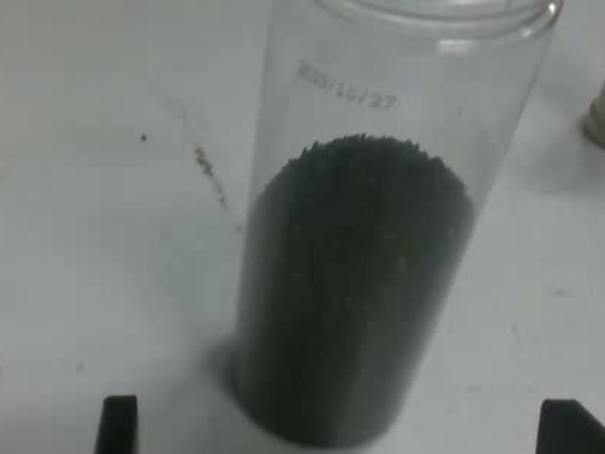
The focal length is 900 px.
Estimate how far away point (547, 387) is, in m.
0.326
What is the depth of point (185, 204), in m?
0.384
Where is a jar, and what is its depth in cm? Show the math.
Location: (382, 189)
Edge pixels: (256, 128), (490, 188)
Size in the image = sqrt((490 - 256)^2 + (188 - 128)^2) = 242 px
Real size: about 6.2 cm
Distance = focal length * real size / size in the image = 900 * 6.2 / 242 = 23.1 cm
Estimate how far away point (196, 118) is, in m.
0.422
